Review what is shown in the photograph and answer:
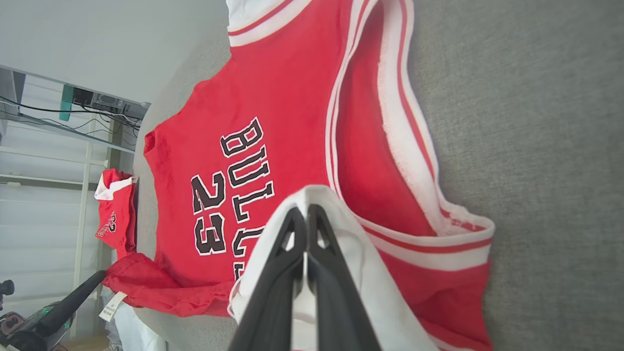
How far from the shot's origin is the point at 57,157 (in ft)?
6.336

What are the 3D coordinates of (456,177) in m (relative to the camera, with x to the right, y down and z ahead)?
(0.066, 0.001, 0.126)

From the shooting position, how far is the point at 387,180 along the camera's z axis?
146 millimetres

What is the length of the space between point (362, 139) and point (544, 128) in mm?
80

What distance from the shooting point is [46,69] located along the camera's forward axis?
83.4cm

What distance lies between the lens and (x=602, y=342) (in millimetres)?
86

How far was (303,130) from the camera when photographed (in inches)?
7.45

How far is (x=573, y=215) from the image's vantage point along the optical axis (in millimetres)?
97

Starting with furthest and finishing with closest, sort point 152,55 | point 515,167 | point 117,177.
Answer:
point 152,55
point 117,177
point 515,167

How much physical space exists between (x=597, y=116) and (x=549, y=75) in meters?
0.024

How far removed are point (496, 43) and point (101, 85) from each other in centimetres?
119.9

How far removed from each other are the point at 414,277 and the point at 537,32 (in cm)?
11.6

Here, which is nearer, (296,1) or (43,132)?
(296,1)

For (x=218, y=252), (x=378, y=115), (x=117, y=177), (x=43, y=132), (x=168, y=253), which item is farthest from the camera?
(x=43, y=132)

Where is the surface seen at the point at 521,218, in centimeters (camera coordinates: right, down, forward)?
(8.2, 1.7, 10.7)

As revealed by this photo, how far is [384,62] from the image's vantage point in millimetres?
158

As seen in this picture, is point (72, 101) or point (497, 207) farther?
point (72, 101)

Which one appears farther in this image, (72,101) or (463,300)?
(72,101)

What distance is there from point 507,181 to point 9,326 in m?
0.459

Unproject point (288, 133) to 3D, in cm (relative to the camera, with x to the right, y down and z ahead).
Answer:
(-1.7, -3.0, 19.9)

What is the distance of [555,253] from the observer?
0.099 metres

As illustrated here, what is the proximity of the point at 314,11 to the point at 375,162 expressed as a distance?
114 mm

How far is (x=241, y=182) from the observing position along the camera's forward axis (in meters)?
0.233
